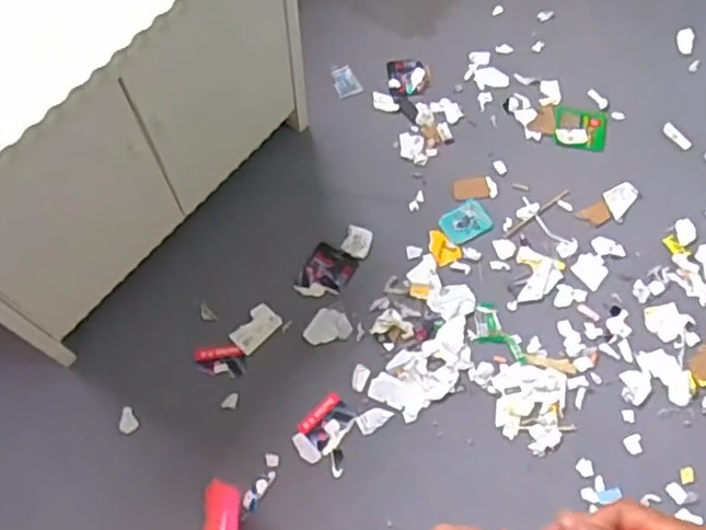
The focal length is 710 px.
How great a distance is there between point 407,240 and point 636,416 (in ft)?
1.894

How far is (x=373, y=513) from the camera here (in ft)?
4.339

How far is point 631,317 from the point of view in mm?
1481

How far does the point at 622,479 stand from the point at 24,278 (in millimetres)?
1145

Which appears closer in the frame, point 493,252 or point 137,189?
point 137,189

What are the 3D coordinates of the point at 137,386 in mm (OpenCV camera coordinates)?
(-432, 242, 1411)

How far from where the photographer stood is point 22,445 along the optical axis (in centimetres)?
139.2

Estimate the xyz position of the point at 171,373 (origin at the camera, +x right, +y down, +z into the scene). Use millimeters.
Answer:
(-367, 220, 1424)

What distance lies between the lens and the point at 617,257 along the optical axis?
1.524 metres

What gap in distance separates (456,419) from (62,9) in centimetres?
98.3

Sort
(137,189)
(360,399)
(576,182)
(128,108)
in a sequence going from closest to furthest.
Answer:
1. (128,108)
2. (137,189)
3. (360,399)
4. (576,182)

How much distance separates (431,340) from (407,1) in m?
0.886

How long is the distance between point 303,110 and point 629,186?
748 mm

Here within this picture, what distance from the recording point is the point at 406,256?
1521mm

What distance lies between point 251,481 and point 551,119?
104.8 cm

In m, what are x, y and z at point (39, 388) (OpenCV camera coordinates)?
(-0.622, 0.245, 1.396)

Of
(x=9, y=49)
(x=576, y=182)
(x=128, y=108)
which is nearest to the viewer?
(x=9, y=49)

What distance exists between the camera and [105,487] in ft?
4.478

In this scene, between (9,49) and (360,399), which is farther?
(360,399)

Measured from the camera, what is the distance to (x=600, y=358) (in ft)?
4.748

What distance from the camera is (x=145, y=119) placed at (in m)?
1.131

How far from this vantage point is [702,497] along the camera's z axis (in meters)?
1.336
